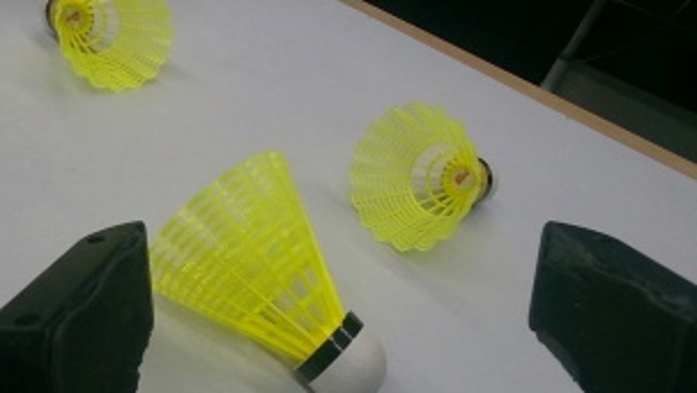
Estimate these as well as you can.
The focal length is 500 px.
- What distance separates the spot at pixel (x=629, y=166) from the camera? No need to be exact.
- 15 inches
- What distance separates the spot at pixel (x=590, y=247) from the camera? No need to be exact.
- 3 inches
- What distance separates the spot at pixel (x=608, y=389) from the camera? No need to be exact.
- 3 inches
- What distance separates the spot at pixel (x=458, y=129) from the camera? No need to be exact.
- 9 inches
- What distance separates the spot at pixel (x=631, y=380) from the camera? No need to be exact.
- 3 inches
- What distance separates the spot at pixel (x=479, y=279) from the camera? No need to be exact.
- 9 inches
